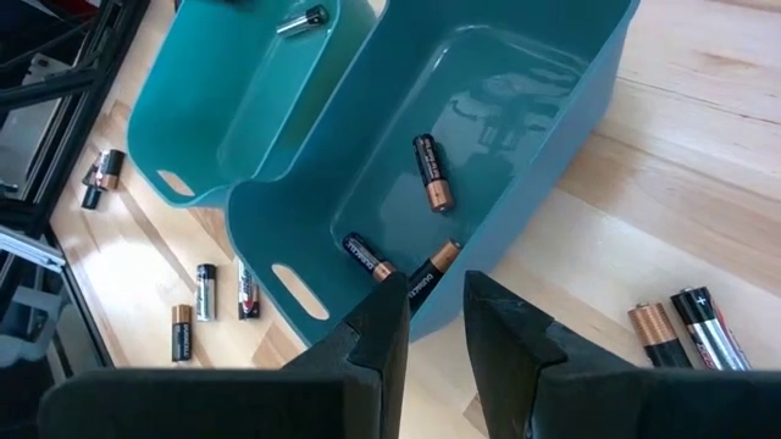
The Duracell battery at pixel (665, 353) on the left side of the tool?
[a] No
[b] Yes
[a]
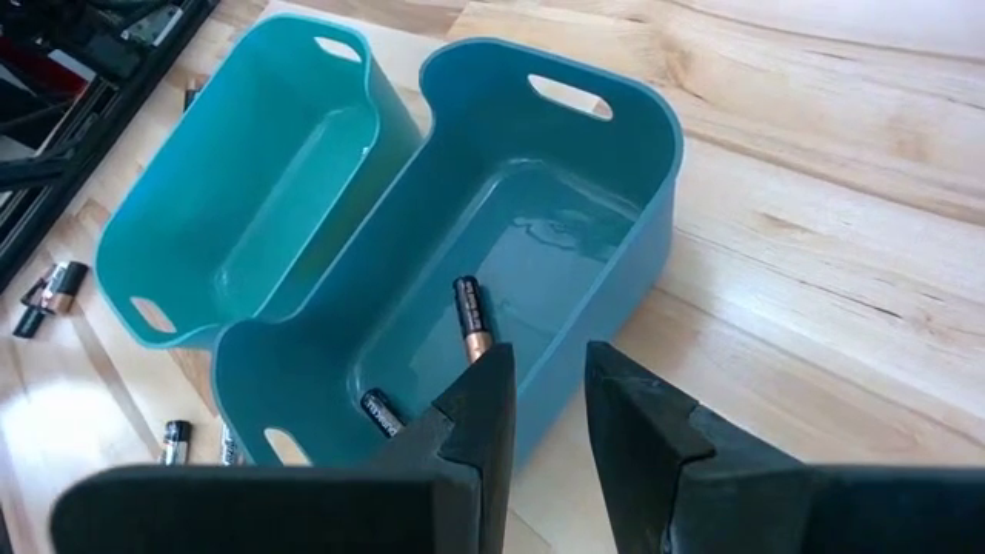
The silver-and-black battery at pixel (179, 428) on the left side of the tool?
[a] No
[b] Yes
[b]
